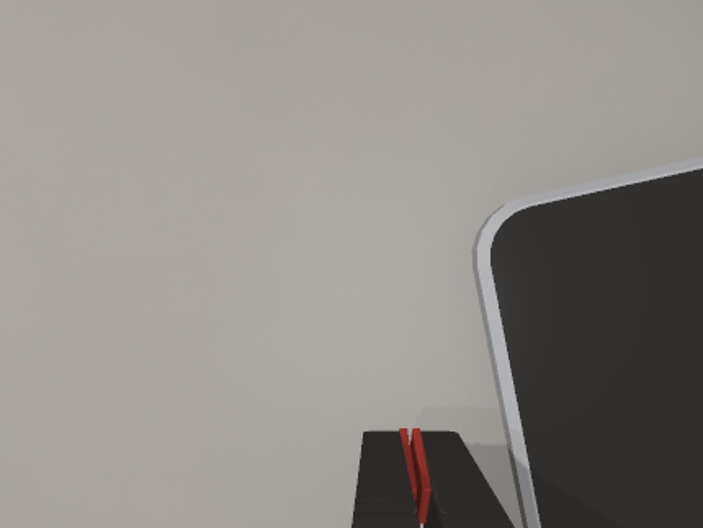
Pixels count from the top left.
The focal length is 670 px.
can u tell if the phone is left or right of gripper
right
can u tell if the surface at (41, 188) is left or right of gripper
left
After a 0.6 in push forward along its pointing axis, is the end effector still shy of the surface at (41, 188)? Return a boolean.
true
